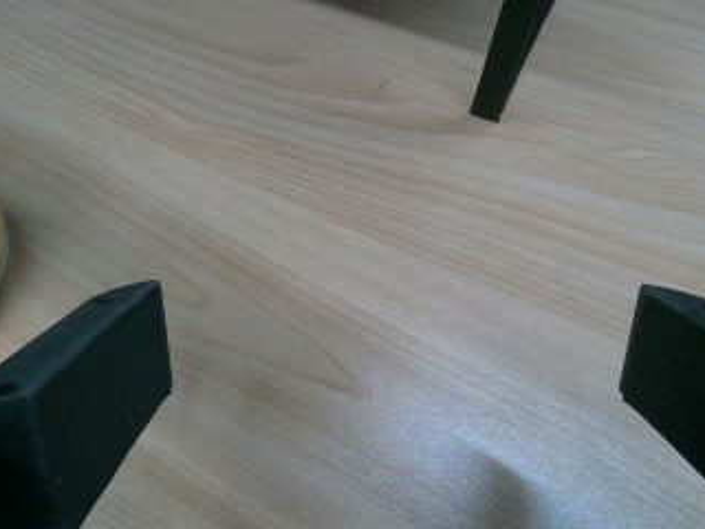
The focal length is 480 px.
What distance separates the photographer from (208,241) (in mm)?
127

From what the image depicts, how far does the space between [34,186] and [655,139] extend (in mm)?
215

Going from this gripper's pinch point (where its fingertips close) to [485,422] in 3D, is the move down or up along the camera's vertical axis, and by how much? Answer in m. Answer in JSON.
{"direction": "down", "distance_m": 0.028}

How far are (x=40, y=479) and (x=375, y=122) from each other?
14.5 centimetres

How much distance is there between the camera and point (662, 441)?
107 mm

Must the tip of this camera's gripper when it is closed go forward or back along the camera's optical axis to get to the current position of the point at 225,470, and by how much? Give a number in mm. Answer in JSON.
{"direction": "back", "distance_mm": 20}

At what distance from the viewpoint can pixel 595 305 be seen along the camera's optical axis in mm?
130

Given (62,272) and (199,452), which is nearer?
(199,452)

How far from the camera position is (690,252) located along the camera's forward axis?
14.9 cm

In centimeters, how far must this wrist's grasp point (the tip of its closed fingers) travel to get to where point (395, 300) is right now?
1.1

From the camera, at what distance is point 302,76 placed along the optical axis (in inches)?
7.21

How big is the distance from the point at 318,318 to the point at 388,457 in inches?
1.41

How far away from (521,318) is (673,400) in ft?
0.167

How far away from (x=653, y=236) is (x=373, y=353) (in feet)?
0.336

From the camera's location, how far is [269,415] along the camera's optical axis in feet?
0.328

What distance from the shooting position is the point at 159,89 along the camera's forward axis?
166mm

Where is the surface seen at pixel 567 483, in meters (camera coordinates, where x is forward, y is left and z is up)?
(0.099, -0.045, -0.045)

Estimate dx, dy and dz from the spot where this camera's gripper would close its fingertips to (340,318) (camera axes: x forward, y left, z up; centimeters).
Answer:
(0.4, 1.2, -0.7)

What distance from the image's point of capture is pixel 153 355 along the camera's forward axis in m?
0.076

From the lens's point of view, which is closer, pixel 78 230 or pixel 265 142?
pixel 78 230

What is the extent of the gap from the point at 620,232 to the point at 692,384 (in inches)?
3.57

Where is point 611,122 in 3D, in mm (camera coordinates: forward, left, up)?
(191, -104, 57)

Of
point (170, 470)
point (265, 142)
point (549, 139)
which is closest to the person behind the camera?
point (170, 470)

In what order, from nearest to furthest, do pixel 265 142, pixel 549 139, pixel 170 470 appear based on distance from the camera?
pixel 170 470, pixel 265 142, pixel 549 139

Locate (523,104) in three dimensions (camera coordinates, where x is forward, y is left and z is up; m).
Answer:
(0.190, -0.068, 0.064)

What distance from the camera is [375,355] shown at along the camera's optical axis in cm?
11.2
